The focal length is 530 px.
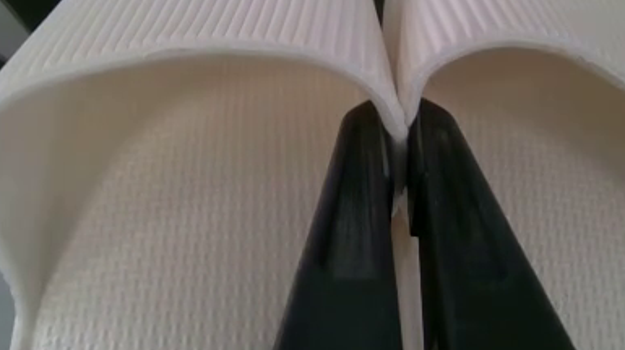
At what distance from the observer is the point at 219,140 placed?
21.0 centimetres

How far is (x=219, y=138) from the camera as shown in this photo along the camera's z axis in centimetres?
21.0

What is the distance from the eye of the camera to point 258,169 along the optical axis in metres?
0.199

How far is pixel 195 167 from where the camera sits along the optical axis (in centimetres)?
21.1
